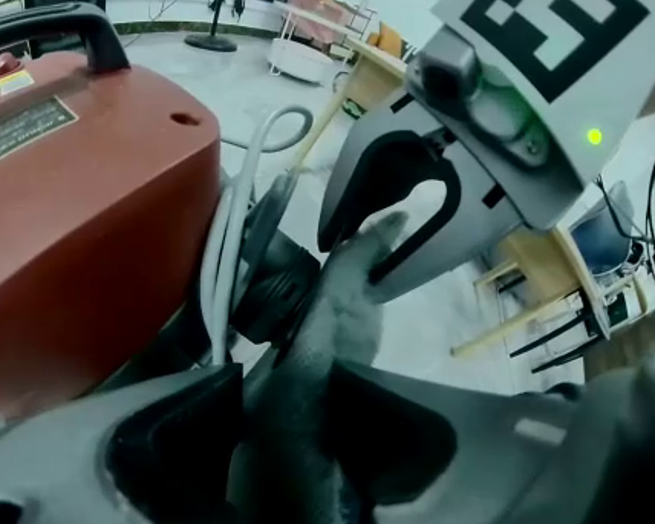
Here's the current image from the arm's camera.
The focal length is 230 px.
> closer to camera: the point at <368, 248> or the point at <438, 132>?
the point at <438, 132>
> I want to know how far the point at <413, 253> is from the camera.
approximately 12.2 cm
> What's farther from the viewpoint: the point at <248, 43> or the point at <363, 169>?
the point at <248, 43>
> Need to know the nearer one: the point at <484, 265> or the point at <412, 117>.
the point at <412, 117>
